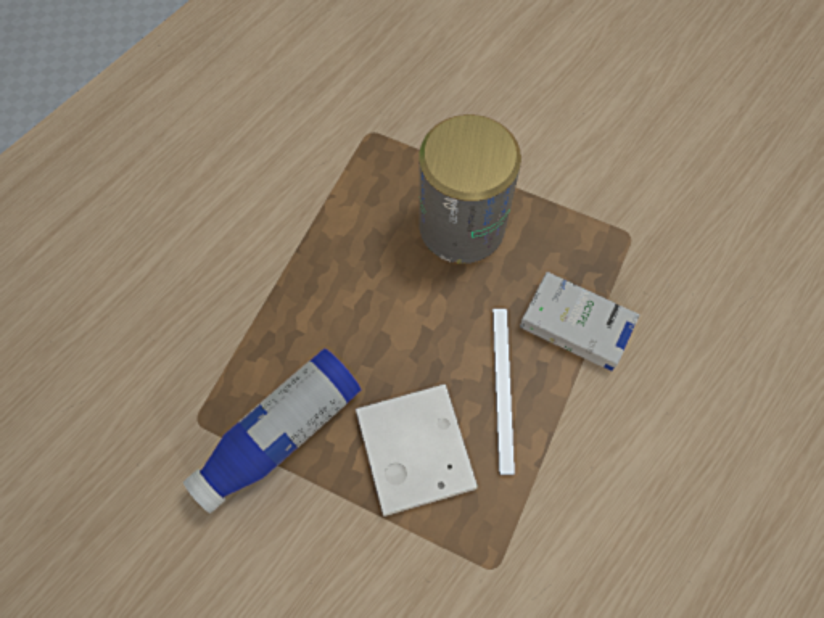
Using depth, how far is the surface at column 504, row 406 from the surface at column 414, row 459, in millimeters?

81 mm.

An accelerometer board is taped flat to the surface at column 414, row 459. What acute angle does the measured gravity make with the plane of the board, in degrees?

89°.

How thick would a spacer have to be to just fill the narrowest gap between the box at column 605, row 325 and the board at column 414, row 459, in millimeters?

80 mm.

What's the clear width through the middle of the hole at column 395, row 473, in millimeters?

16 mm.

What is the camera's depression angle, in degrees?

68°.

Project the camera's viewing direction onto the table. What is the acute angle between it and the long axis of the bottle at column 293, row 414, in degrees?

48°.

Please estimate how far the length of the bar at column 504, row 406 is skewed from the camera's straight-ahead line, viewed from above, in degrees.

2°.

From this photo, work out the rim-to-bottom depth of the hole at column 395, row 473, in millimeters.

3 mm.

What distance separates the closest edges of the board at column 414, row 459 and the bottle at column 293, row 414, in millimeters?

8 mm.

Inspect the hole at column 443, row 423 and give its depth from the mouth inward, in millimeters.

3 mm.

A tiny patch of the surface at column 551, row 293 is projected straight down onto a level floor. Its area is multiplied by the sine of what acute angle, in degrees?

90°.

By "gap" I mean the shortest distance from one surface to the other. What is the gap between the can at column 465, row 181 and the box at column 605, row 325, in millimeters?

47 mm.

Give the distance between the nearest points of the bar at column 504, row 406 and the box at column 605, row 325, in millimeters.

11 mm.

